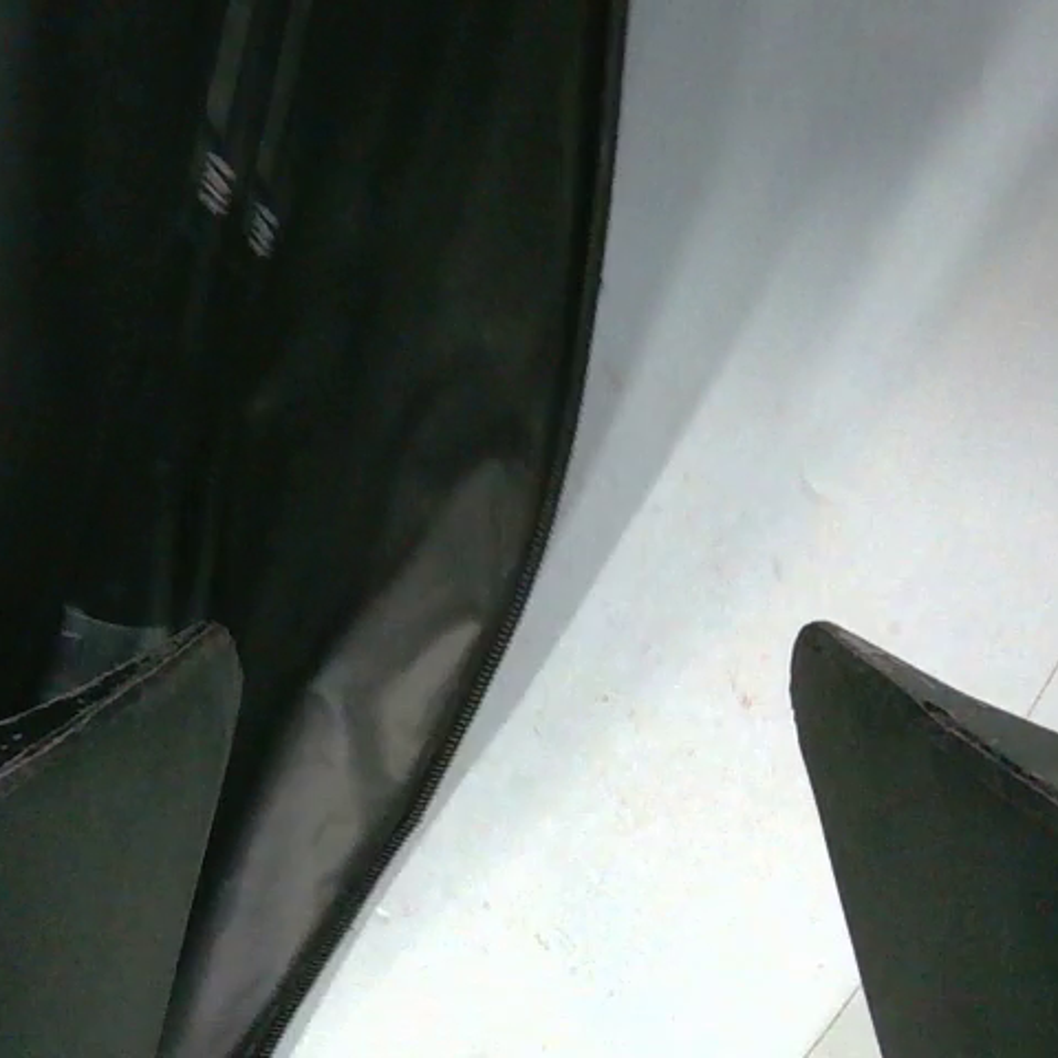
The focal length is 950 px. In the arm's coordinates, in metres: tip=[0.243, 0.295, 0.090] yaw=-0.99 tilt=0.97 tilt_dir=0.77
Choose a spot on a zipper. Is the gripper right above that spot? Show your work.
Zipper: at (316, 957)
Where the gripper would land: (613, 622)
Offset right in the image ≈ -0.080 m
Offset up in the image ≈ -0.087 m
Image right, in the arm's axes = (cos(yaw), sin(yaw)) = (cos(-0.99), sin(-0.99)) = (0.549, -0.836)
Image up, in the arm's axes = (-sin(yaw), cos(yaw)) = (0.836, 0.549)
Move = offset right × image right + offset up × image up = -0.080 × (0.549, -0.836) + (-0.087) × (0.836, 0.549) = (-0.117, 0.019) m
Goal = tip + move = (0.243, 0.295) + (-0.117, 0.019) = (0.126, 0.314) m
Distance to move = √((-0.117)² + 0.019²) = 0.119 m
Lined up (within 0.02 m)? 0.119 ≥ 0.02, so no
